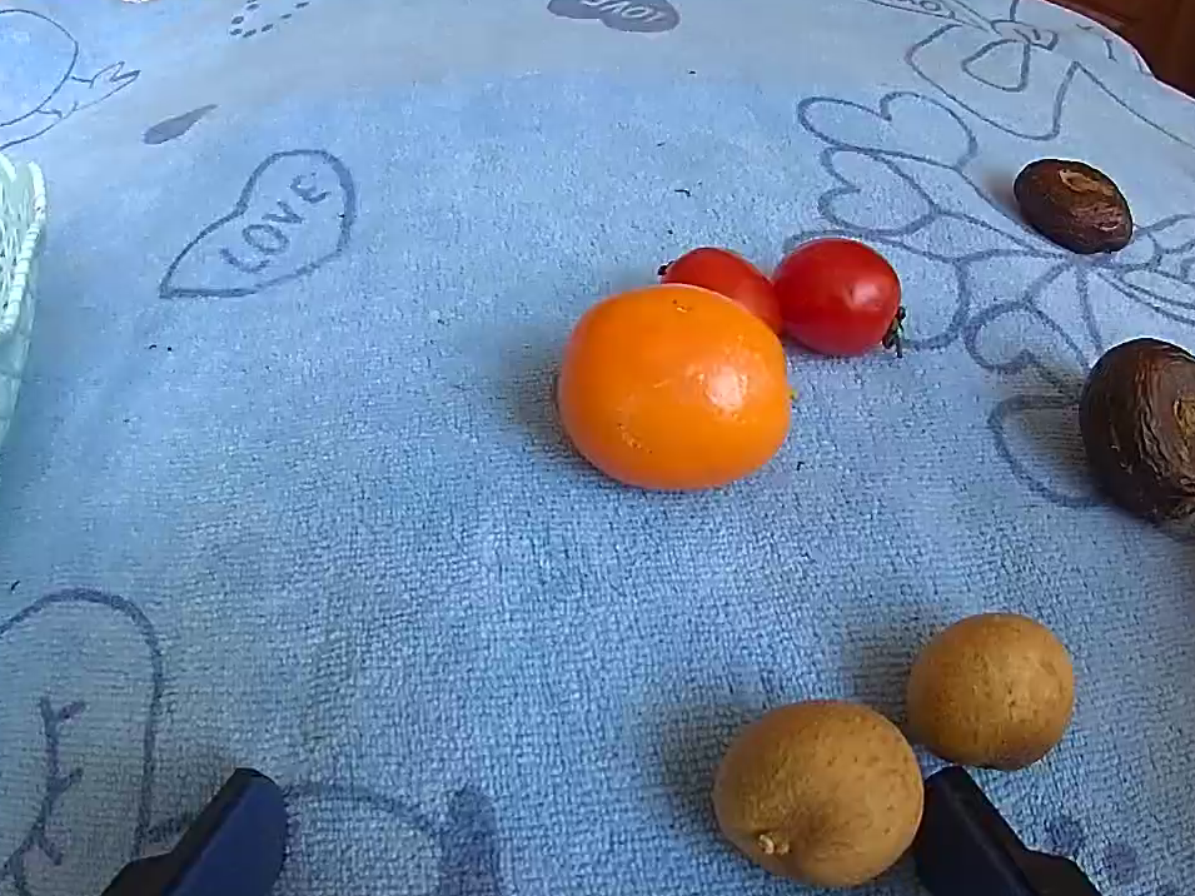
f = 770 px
1. To reach the brown round fruit at [1154, 429] from the image centre, should the gripper move towards or away from the image's left edge?
away from
2. A vertical line starts at the photo's centre and slides sideways. To cross the brown round fruit at [1154, 429] before reaching a side edge, which way should it slide, left or right?
right
